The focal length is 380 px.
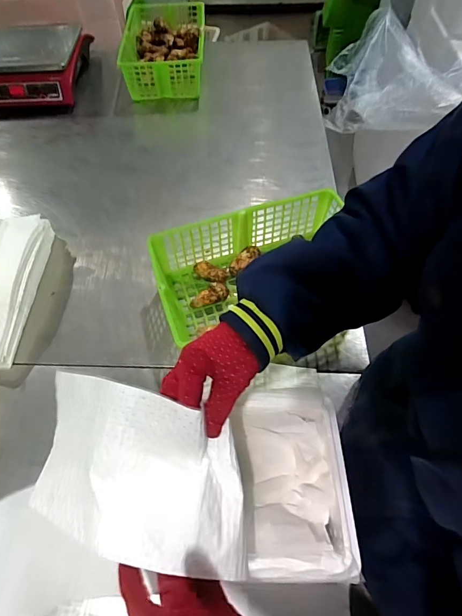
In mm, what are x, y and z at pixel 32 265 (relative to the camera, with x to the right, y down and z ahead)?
(-368, -82, 677)

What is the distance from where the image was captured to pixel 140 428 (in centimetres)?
36.5

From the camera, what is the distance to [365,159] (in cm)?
118.2

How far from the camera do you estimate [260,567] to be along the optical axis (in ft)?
1.256

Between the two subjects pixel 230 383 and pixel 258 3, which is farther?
pixel 258 3

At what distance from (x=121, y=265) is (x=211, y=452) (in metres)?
0.458

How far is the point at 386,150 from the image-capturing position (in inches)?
44.77

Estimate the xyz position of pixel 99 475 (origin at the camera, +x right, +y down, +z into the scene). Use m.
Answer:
(-0.126, 0.157, 0.361)

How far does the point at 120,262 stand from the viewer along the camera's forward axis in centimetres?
72.1

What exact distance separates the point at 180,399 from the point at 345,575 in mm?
233

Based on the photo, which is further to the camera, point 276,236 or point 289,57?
point 289,57

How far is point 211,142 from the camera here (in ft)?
2.901

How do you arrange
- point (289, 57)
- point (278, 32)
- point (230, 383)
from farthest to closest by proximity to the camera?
point (278, 32)
point (289, 57)
point (230, 383)

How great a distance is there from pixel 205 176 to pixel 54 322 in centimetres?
44.0

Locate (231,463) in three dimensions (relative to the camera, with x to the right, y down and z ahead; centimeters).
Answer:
(-0.1, 14.5, 36.4)

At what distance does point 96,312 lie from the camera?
26.91 inches

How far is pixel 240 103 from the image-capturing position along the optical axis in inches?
38.05

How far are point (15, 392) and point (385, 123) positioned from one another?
3.654ft

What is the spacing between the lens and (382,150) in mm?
1137

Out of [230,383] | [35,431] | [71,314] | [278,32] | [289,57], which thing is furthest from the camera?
[278,32]

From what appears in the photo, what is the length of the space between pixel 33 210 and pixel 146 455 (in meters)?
0.644

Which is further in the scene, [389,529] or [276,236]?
[276,236]

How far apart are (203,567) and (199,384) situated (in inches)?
5.82
